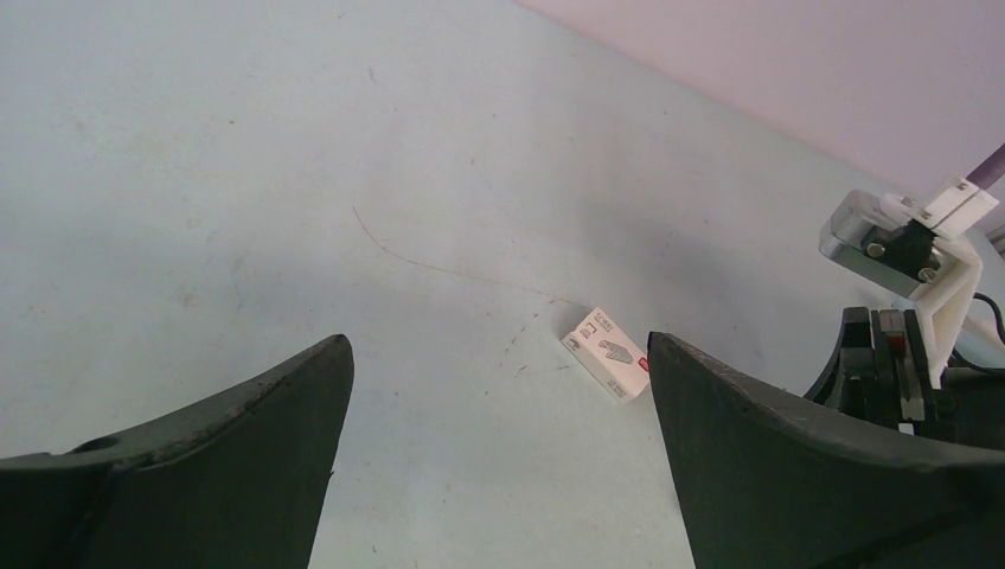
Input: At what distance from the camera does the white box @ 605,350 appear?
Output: 0.307 meters
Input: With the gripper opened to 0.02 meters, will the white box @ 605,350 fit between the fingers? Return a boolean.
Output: False
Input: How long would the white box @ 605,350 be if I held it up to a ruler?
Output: 0.053 meters
